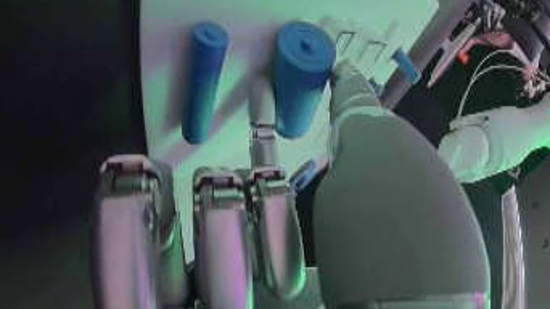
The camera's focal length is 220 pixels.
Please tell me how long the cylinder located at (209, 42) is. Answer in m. Estimated 0.047 m.
